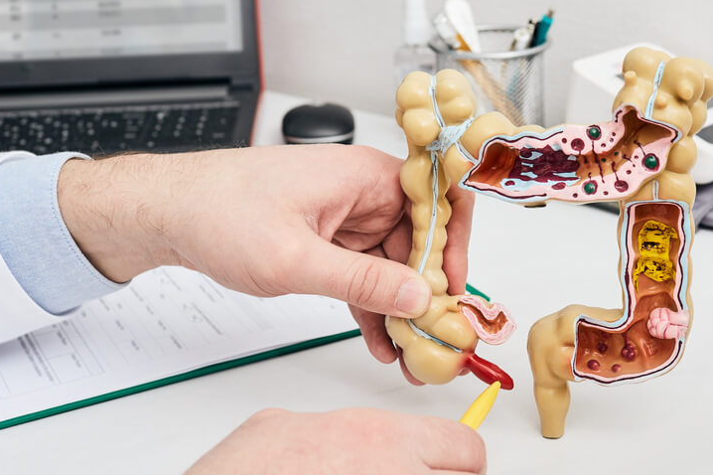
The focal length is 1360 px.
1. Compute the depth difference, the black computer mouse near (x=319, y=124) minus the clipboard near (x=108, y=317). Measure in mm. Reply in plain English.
206 mm behind.
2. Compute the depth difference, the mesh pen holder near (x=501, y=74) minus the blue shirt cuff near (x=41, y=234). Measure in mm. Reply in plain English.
194 mm behind.
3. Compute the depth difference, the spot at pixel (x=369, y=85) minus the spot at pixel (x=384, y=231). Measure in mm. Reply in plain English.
398 mm behind.
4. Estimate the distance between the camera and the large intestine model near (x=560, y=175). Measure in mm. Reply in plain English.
That's 671 mm.
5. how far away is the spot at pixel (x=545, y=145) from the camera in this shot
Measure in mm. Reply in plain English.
Maybe 659 mm.
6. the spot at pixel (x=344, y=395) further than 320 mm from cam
Yes
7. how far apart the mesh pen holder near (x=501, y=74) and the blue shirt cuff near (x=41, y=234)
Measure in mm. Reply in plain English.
About 362 mm, straight-line.
